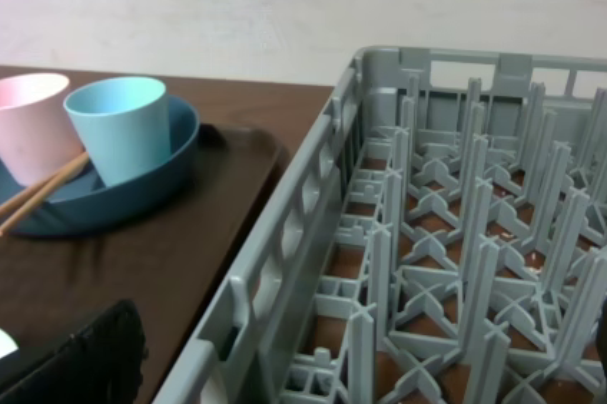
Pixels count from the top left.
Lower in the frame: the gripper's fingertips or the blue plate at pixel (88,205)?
The gripper's fingertips.
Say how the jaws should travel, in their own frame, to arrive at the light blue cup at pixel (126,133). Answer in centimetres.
Left by 18.0cm, then down by 5.3cm, then forward by 26.0cm.
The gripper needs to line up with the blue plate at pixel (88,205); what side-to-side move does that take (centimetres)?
Left by 19.9cm.
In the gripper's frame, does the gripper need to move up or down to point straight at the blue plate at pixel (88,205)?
Down.
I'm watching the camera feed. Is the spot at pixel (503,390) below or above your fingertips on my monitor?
Below.
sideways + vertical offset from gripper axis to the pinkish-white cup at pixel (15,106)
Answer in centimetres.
Left by 26.5cm, then down by 3.3cm.
